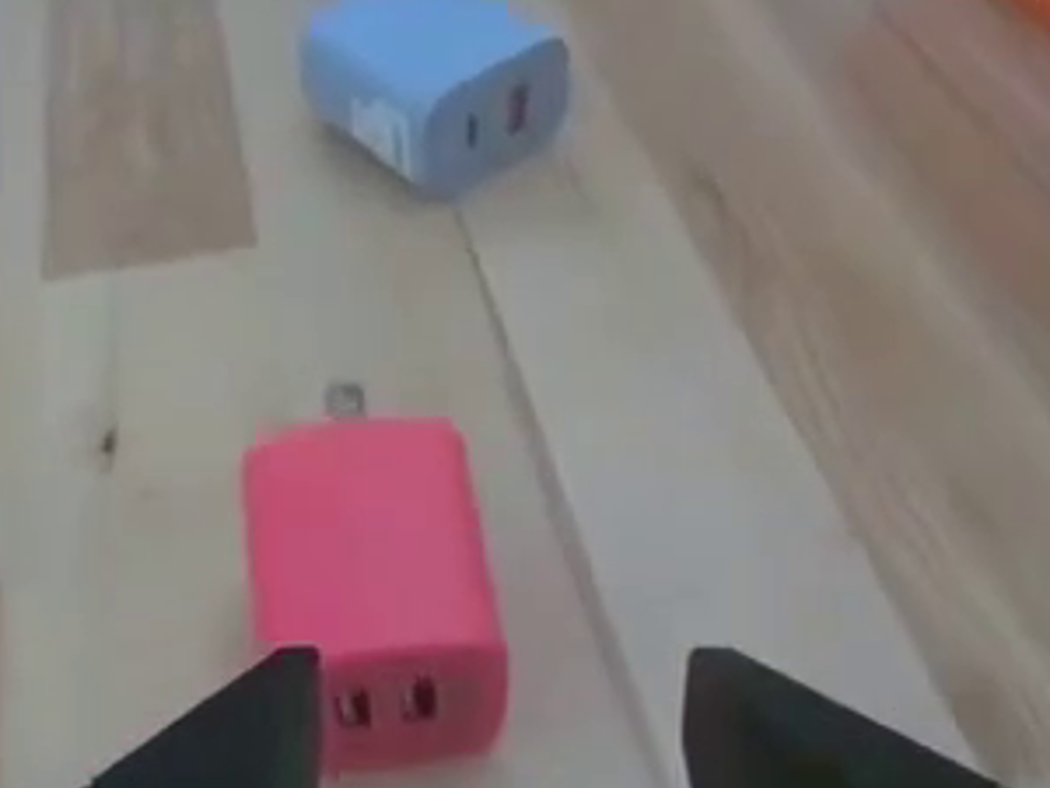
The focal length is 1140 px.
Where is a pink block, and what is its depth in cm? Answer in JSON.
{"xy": [376, 590], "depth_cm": 14.5}
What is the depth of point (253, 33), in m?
0.294
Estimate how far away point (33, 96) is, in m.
0.282
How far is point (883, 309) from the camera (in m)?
0.218
